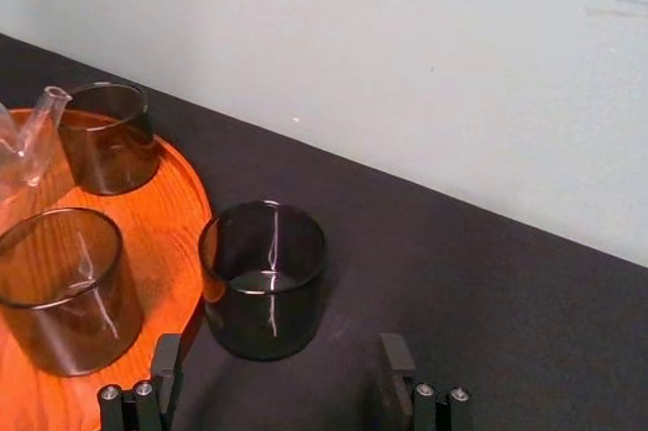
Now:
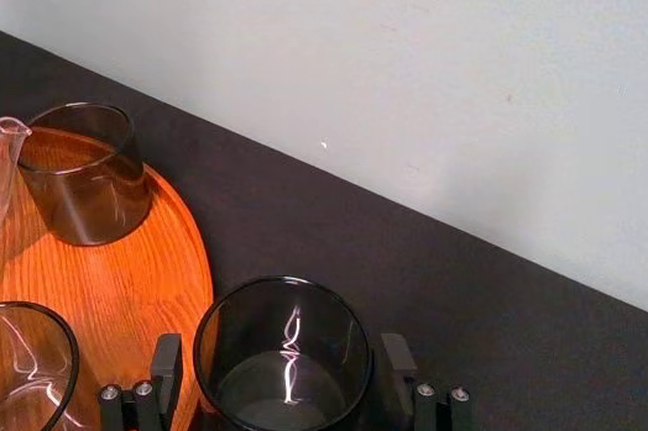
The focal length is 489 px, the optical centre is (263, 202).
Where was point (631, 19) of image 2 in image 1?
[505, 6]
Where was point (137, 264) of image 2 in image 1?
[150, 207]
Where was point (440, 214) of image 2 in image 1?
[390, 168]
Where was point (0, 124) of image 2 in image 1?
[48, 90]
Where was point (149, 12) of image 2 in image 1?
[151, 16]
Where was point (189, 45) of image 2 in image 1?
[186, 42]
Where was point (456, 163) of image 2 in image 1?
[399, 124]
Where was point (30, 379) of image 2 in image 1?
[74, 281]
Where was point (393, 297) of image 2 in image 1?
[352, 225]
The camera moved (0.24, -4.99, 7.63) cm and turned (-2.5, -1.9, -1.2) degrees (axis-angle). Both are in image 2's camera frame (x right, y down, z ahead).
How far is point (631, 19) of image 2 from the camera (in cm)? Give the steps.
In image 1: (505, 6)
Lens distortion: small
Corrected for the turn = (505, 6) rotated by (2.5, 1.9, 1.2) degrees = (535, -17)
Parallax in x = 535 - 631 = -96 px
Pixels from centre = 535 - 263 = 272 px
Depth = (focal length × move right - pixels from centre × move ahead) / parallax = (489 × 0.24 - 272 × 7.63) / (-96) = (117.36 - 2075.36) / (-96) = -1958 / (-96) = 20.4 cm
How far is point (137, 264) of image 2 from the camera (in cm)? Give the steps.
In image 1: (150, 207)
Lens distortion: small
Corrected for the turn = (150, 207) rotated by (2.5, 1.9, 1.2) degrees = (167, 184)
Parallax in y = 184 - 264 = -80 px
Pixels from centre = 184 - 202 = -18 px
Depth = (focal length × move down - pixels from centre × move ahead) / parallax = (489 × (-4.99) - (-18) × 7.63) / (-80) = (-2440.11 - (-137.34)) / (-80) = -2302.77 / (-80) = 28.8 cm
